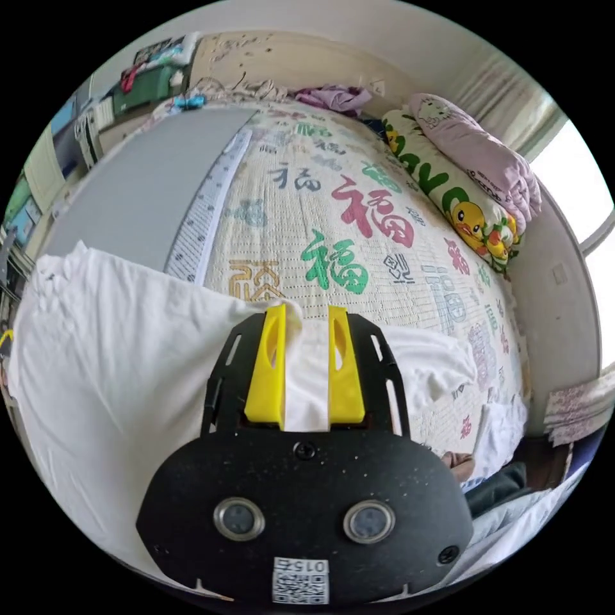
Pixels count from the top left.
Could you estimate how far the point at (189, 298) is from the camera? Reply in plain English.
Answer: It's roughly 250 mm from the lens.
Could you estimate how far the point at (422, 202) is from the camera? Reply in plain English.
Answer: It's roughly 675 mm from the lens.
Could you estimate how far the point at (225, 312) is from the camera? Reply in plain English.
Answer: It's roughly 266 mm from the lens.
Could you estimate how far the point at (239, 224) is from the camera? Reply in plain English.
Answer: It's roughly 331 mm from the lens.
